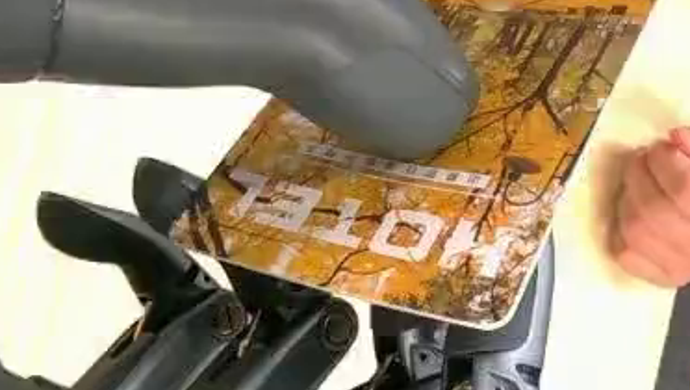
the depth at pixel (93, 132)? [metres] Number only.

0.294

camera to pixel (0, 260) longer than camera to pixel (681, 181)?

No

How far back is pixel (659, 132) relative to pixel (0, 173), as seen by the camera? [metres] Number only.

0.216

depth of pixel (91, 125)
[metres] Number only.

0.294

